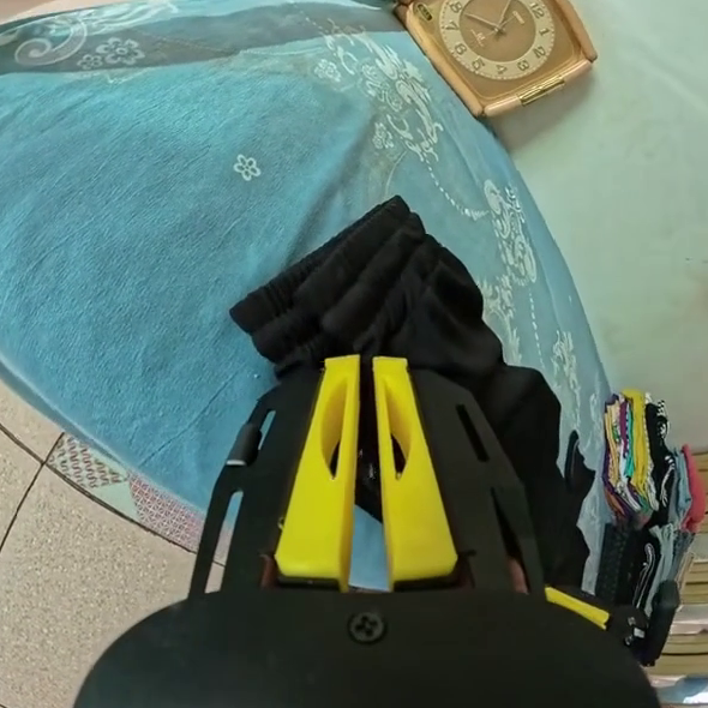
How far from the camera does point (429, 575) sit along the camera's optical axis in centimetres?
5.8

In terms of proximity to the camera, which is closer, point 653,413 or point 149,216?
point 149,216

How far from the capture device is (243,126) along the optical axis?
0.248 metres

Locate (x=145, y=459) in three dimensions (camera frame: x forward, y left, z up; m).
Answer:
(0.169, 0.122, -0.059)

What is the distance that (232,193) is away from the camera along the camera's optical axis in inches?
9.11

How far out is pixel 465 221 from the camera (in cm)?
50.5

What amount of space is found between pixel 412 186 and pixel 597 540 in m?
1.137

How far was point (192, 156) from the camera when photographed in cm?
21.2

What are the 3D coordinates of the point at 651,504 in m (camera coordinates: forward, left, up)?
(0.868, -1.106, -0.547)

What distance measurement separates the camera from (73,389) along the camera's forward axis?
147 millimetres

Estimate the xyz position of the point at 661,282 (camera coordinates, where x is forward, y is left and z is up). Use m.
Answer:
(0.836, -1.038, 0.261)

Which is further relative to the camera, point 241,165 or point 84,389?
point 241,165

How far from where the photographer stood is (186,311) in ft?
0.643

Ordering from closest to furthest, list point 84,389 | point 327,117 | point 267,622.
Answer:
point 267,622 < point 84,389 < point 327,117

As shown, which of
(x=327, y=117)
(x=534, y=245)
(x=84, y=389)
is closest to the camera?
(x=84, y=389)

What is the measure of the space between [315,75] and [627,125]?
866 millimetres

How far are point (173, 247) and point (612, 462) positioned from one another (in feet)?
4.415

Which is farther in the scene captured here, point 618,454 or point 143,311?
point 618,454

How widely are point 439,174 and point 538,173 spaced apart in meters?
0.578

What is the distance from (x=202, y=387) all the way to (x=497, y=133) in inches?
39.45

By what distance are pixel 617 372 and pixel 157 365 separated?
1.582 metres

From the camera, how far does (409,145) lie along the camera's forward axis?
443 millimetres

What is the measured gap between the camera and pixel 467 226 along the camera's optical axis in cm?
50.5
